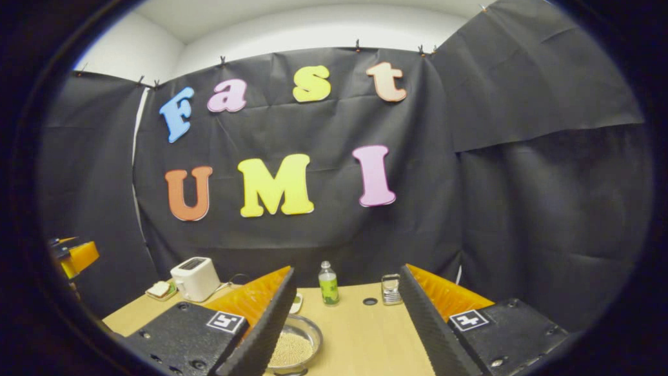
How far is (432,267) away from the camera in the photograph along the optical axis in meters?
0.915

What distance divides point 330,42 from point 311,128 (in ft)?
2.403

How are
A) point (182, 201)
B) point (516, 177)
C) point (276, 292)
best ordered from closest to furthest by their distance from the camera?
point (276, 292)
point (516, 177)
point (182, 201)

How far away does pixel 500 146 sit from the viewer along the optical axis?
60.2cm

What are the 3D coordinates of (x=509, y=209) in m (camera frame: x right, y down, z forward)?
(0.666, 0.091, 0.573)

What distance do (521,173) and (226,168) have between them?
50.09 inches

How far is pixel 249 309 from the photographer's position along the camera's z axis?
8.4 cm

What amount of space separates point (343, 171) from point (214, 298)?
0.875 metres

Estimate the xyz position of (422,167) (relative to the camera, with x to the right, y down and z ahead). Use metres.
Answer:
(0.427, -0.114, 0.929)

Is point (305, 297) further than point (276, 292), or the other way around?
point (305, 297)

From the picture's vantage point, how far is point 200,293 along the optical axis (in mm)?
598

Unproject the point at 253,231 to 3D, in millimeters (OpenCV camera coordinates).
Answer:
(-391, 234, 922)

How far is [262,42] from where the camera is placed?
3.411 feet

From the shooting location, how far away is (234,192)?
0.932 m

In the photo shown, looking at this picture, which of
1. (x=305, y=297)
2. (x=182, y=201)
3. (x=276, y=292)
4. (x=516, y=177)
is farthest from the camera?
(x=182, y=201)

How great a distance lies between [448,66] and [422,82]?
19.3 cm

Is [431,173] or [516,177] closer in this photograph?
[516,177]

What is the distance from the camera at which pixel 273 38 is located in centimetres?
105.2

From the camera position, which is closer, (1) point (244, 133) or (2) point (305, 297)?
(2) point (305, 297)

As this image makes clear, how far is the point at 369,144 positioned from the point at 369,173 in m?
0.158

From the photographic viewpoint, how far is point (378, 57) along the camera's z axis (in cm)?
94.4

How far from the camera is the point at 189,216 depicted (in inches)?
34.70

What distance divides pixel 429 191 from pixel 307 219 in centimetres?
60.4
